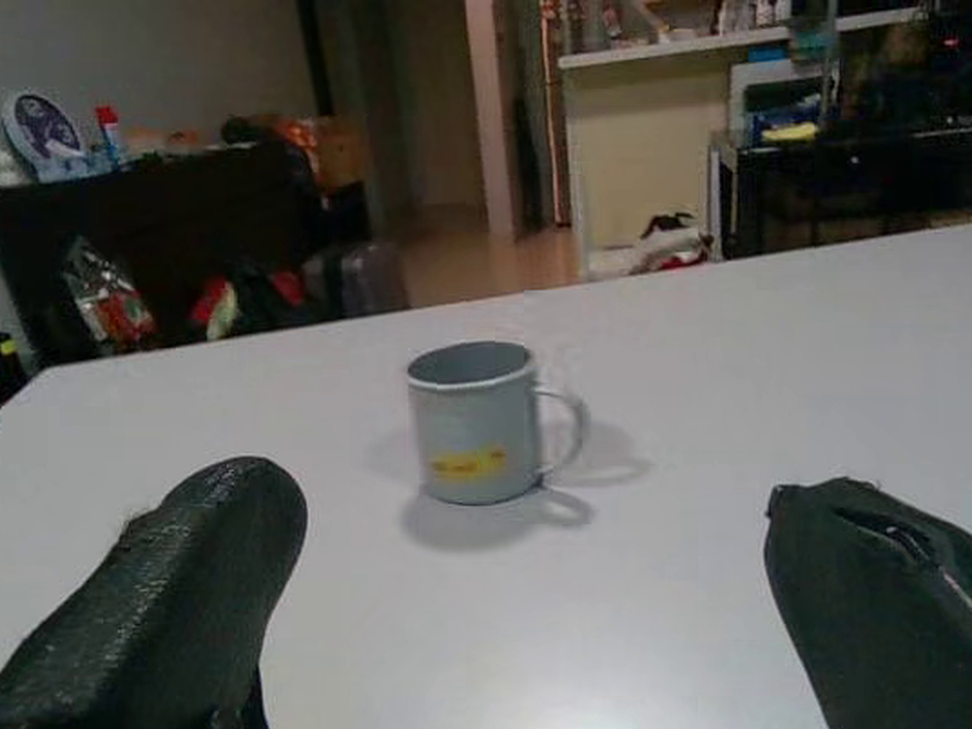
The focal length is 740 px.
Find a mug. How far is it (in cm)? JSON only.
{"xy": [476, 423], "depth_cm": 38.7}
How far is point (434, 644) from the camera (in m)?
0.328
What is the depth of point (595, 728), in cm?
27.6
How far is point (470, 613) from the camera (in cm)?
34.4
